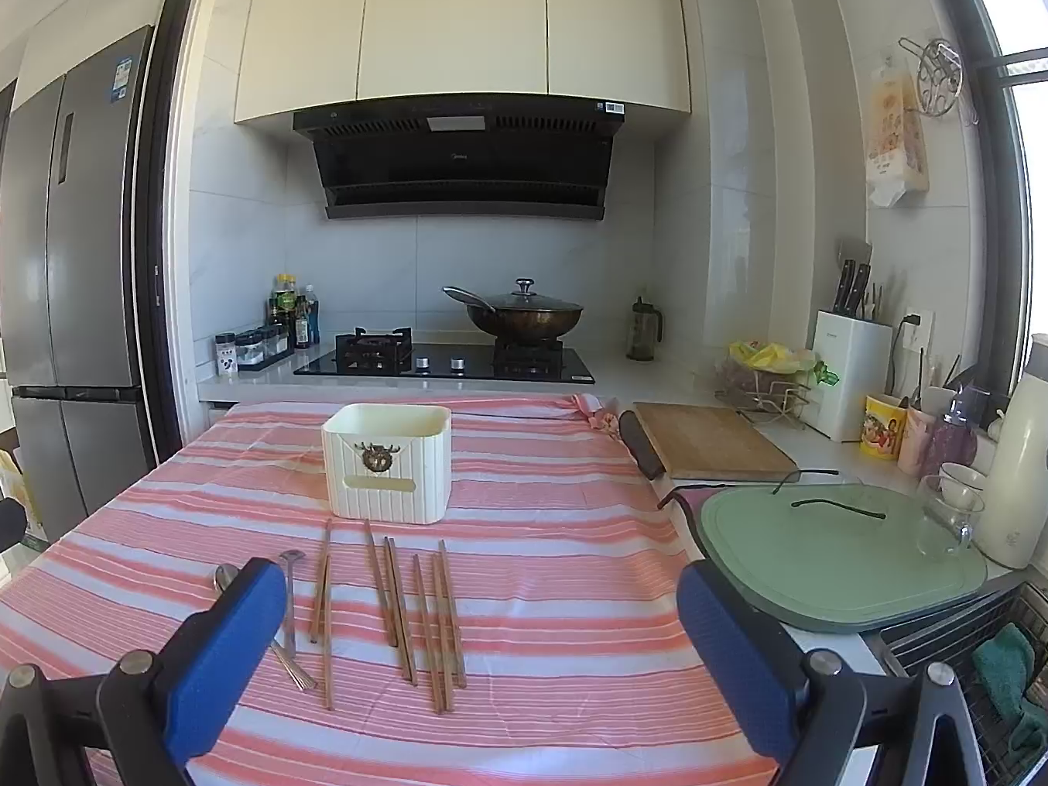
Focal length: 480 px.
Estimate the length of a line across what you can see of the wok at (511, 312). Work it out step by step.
Actual span ≈ 29.2 cm
Endpoints: (470, 317), (579, 305)
Span in pixels = √((579 - 470)² + (317 - 305)²) = 110 px
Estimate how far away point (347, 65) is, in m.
0.978
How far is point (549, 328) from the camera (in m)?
1.190
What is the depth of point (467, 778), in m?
0.267
